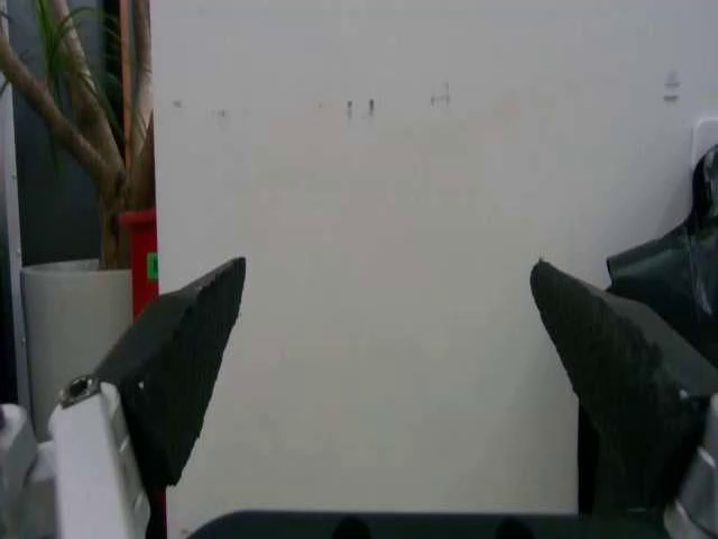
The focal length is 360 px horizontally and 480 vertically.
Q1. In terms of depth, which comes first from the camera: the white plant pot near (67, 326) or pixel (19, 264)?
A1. white plant pot near (67, 326)

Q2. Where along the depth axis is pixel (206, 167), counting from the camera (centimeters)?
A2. 53.8

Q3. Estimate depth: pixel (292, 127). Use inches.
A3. 20.4

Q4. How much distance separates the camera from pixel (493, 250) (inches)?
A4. 19.3

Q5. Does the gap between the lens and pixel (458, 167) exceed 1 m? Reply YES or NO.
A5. NO

